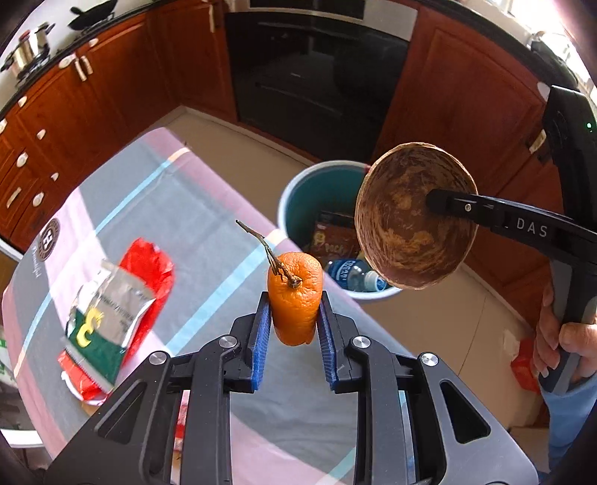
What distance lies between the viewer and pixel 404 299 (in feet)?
2.30

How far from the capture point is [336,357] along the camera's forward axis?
72mm

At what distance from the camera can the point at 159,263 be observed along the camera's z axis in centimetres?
21.2

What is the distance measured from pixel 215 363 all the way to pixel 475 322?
3.263ft

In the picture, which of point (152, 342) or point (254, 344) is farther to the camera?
point (152, 342)

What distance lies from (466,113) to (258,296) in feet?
1.83

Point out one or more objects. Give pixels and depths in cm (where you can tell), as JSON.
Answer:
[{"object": "dark oven", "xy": [317, 75], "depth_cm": 51.5}, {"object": "red scrap", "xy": [524, 364]}, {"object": "orange peel", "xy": [295, 299], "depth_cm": 10.3}, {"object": "teal bin", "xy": [299, 202], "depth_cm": 37.4}, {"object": "red wrapper", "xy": [149, 265], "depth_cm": 20.8}, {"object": "striped tablecloth", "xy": [179, 202], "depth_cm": 26.4}]

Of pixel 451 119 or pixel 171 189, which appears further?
pixel 451 119

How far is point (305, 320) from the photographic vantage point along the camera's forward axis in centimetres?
10.5

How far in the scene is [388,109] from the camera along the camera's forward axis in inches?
18.76

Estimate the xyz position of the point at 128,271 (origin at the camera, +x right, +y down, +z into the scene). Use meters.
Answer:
(-0.179, 0.032, 0.203)

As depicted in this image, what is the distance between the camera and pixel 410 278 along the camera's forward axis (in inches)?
5.97

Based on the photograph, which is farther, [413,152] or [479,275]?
[479,275]

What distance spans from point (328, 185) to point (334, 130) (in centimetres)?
36.9

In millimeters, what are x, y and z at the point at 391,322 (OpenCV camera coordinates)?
(327, 262, 670)

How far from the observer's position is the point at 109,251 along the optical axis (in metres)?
0.23

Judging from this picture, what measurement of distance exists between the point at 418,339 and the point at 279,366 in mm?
667

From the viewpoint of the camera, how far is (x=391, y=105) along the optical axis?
46.0 cm
